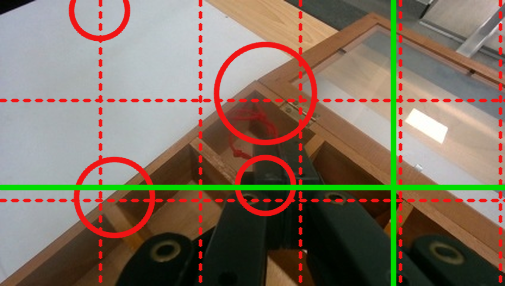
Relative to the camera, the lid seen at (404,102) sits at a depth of 26.2 cm.
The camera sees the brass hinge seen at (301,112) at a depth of 18.2 cm.
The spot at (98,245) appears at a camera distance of 16.4 cm.
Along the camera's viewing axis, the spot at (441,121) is 25.0 cm out.
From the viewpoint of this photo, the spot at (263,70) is 27.3 cm away.
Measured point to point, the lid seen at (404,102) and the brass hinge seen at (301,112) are 14.6 cm apart.
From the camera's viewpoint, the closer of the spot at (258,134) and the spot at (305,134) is the spot at (305,134).
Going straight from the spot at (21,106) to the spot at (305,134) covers 27.0 cm.
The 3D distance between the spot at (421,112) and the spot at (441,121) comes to 1.9 cm.
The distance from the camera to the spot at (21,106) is 24.7 cm.
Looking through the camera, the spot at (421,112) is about 25.5 cm away.
